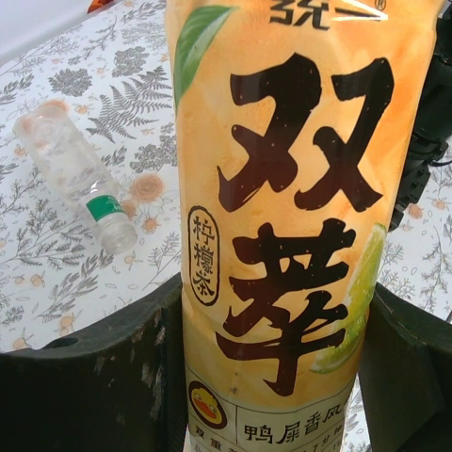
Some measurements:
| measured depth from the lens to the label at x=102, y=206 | 39.6 centimetres. |
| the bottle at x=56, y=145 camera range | 45.4 centimetres. |
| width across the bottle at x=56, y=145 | 6.0 centimetres. |
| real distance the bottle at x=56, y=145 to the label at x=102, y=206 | 13.0 centimetres. |
